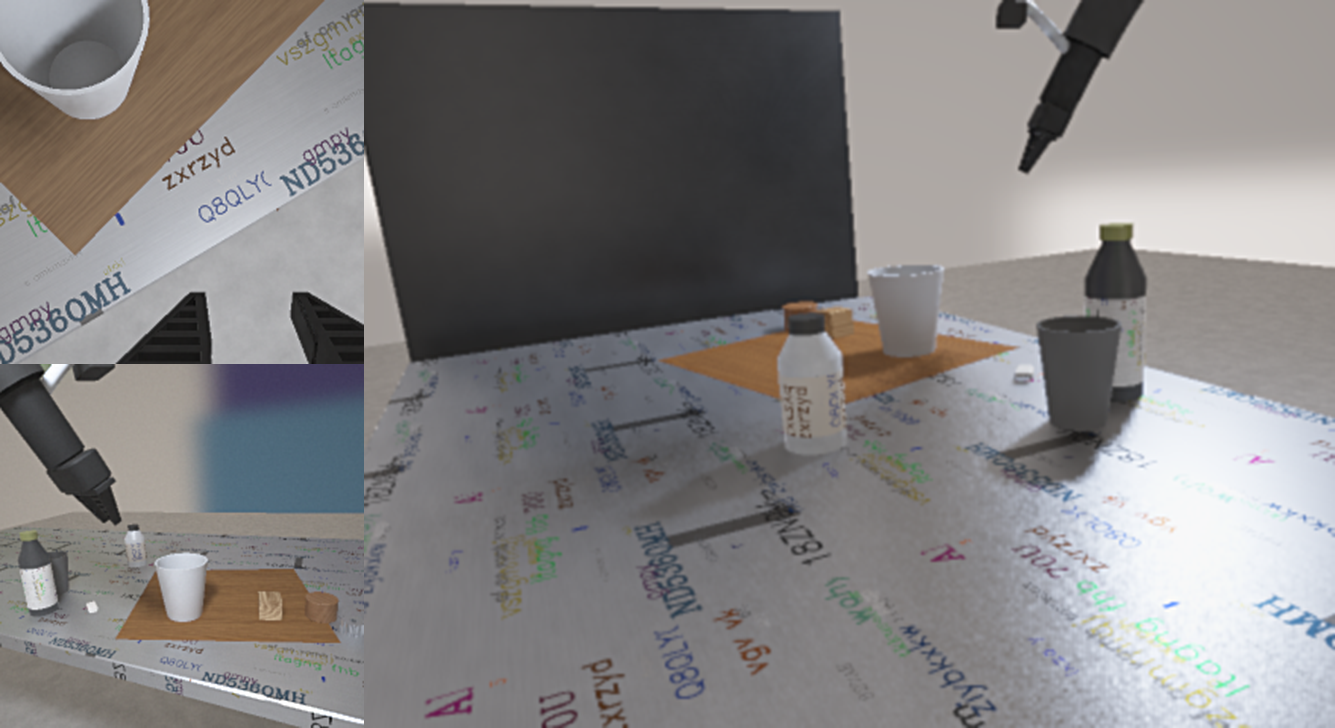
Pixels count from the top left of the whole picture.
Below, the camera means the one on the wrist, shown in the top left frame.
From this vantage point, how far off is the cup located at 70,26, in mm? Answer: Approximately 355 mm
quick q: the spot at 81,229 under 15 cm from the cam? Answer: No
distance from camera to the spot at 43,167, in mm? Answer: Approximately 364 mm
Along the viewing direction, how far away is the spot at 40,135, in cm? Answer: Approximately 36.7 cm
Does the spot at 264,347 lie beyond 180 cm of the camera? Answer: No
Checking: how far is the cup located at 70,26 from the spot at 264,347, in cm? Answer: Approximately 79.9 cm
